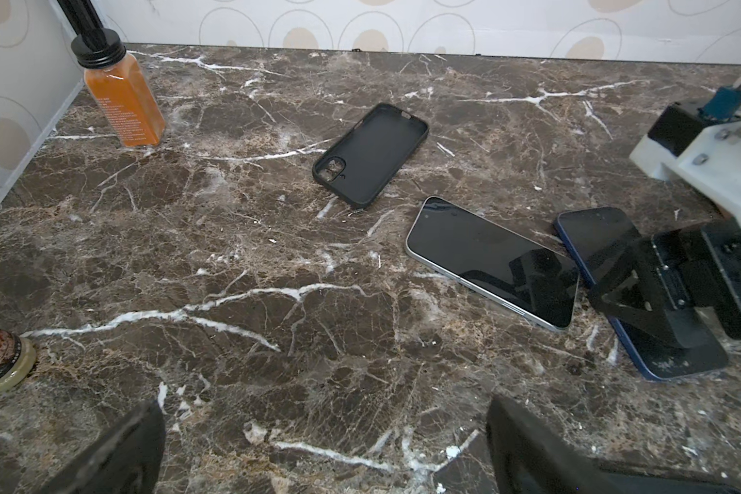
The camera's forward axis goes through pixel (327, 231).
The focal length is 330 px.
<question>Relative to the gripper's fingertips, what are the x, y and z of the dark phone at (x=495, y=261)? Camera axes x right, y down, z forward; units cm.</question>
<answer>(15.5, -2.8, 20.0)</answer>
